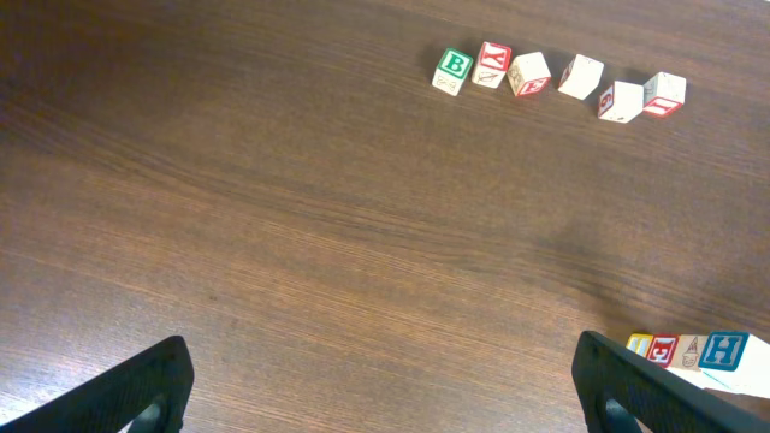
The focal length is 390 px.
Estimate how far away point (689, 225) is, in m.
0.402
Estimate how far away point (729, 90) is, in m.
0.445
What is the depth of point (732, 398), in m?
0.361
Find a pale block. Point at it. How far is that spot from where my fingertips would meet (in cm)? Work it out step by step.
Where the fingertips would meet: at (382, 356), depth: about 9.5 cm
Pale block: at (621, 100), depth: about 39.9 cm
Forward = object depth - fingertip depth = 39.9 - 9.5 = 30.4 cm
Right of the fingertips: about 24.3 cm
Down from the fingertips: about -15.5 cm
Total distance = sqrt(forward^2 + right^2 + down^2) = sqrt(30.4^2 + 24.3^2 + (-15.5)^2) = 41.9 cm
